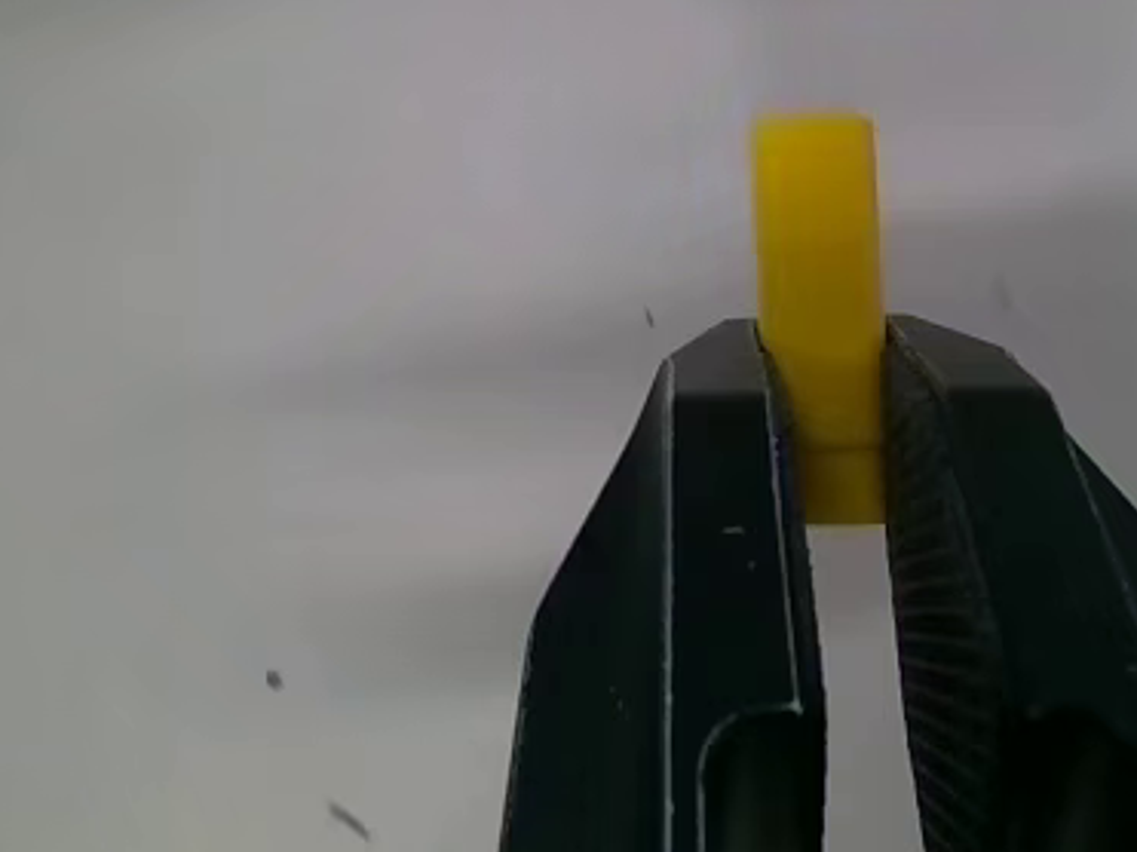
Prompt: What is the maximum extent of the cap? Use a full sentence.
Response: Based on the photo, the length of the cap is estimated at 31 mm.

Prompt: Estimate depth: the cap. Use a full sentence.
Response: In this image, the depth of the cap is roughly 91 mm.

